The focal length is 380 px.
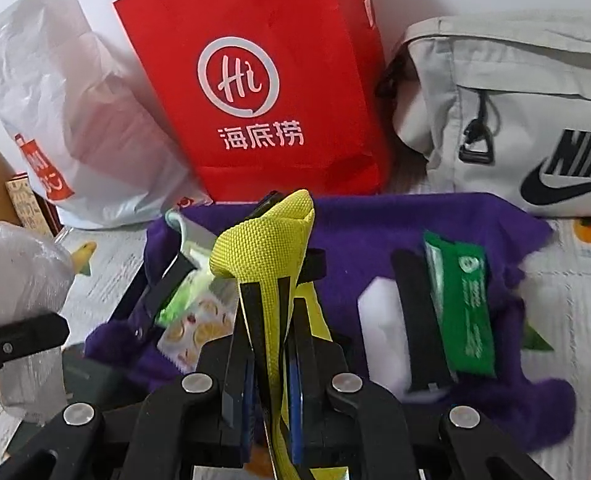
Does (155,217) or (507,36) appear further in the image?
(155,217)

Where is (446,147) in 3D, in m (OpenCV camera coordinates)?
(0.139, -0.082, 0.321)

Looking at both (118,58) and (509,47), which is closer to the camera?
(509,47)

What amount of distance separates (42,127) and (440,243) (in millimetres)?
420

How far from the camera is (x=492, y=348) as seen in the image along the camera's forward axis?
0.209 m

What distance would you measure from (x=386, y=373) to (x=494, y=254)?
0.421 ft

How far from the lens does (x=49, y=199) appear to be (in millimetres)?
444

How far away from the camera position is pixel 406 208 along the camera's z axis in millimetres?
332

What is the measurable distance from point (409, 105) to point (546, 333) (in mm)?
240

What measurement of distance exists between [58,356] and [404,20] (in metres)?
0.438

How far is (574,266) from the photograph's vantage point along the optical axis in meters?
0.267

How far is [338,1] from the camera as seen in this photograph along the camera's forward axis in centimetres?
25.6

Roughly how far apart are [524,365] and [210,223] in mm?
326

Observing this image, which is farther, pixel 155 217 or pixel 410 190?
pixel 155 217

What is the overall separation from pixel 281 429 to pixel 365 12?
1.143ft

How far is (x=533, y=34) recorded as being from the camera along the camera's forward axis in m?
0.230

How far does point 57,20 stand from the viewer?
0.963ft

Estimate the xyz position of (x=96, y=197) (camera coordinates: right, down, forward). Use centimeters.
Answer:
(-24.3, -4.9, 41.9)

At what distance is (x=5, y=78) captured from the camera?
31.1cm

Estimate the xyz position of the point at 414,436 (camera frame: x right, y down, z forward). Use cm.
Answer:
(2.4, 4.0, 6.7)

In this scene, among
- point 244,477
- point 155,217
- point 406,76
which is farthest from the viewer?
point 155,217

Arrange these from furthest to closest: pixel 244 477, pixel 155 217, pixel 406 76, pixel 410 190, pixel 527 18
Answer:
1. pixel 155 217
2. pixel 410 190
3. pixel 406 76
4. pixel 527 18
5. pixel 244 477

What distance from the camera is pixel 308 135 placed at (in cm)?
35.3
